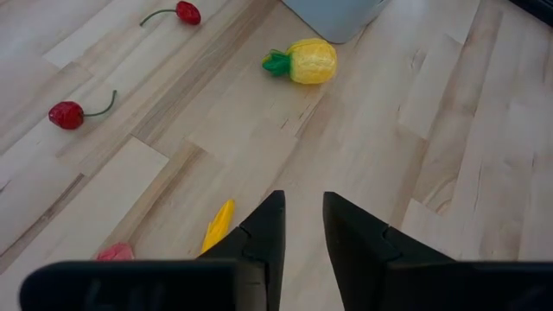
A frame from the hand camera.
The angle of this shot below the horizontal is 66 deg.
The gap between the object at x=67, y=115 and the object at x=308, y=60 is 0.15 m.
